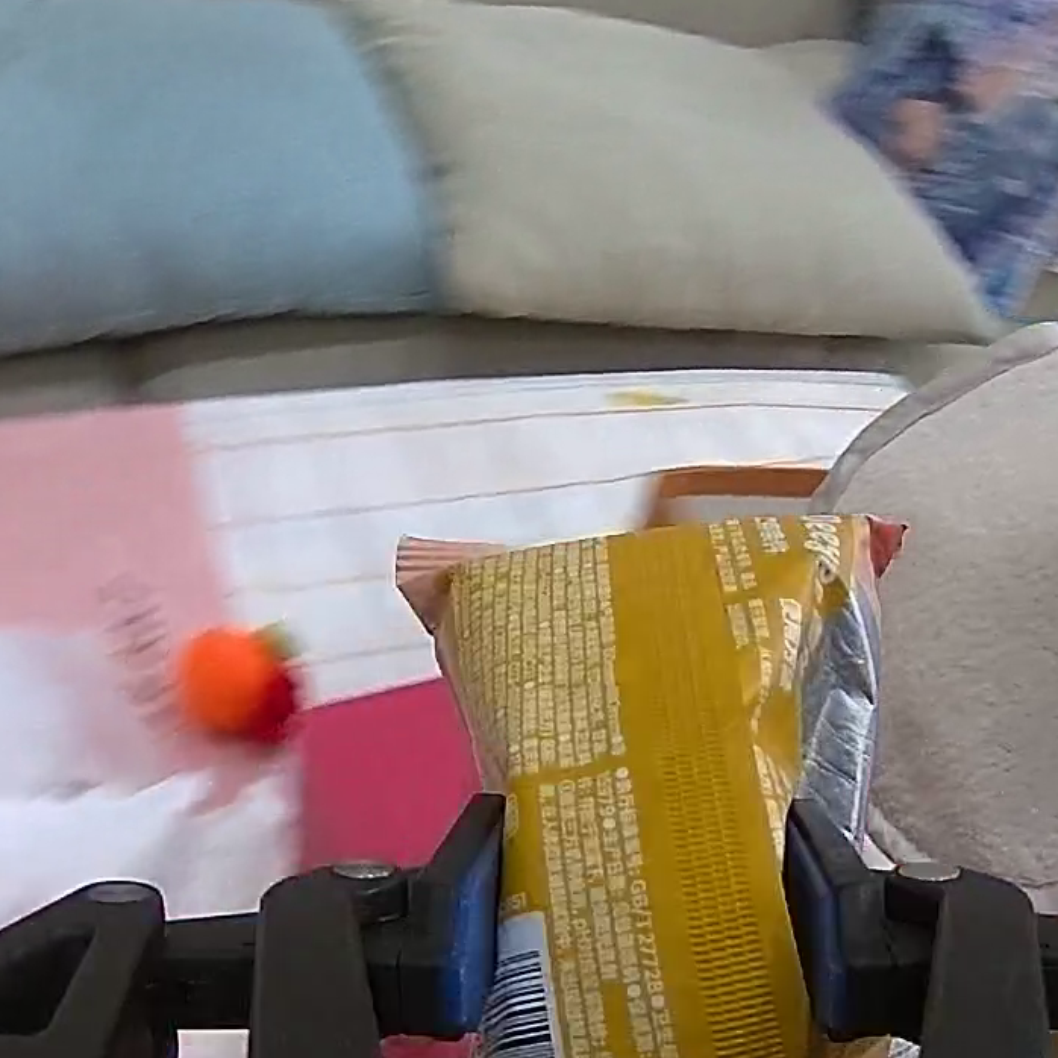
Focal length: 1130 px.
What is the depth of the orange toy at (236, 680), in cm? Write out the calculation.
Real size ≈ 4.7 cm
Edge pixels: (236, 626), (236, 746)
Size in the image = 746 - 626 = 120 px
Depth = focal length · real size / size in the image = 1130 · 4.7 / 120 = 44.3 cm
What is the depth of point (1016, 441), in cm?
23.2
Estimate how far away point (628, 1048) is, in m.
0.11
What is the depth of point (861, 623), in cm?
15.7
